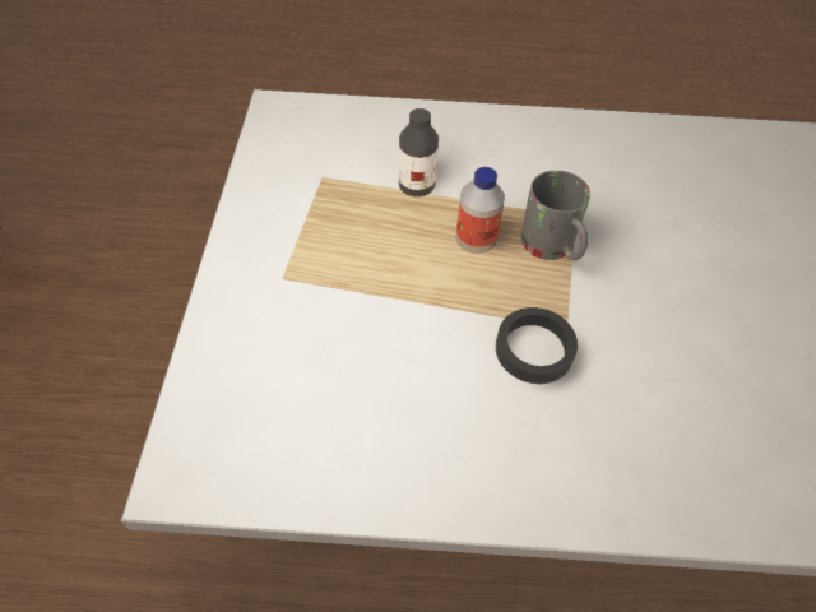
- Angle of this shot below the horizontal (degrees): 54
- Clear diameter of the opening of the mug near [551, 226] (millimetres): 75
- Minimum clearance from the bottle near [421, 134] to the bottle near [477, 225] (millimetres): 79
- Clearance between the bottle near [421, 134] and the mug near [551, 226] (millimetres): 148
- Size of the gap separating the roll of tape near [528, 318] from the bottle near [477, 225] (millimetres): 119
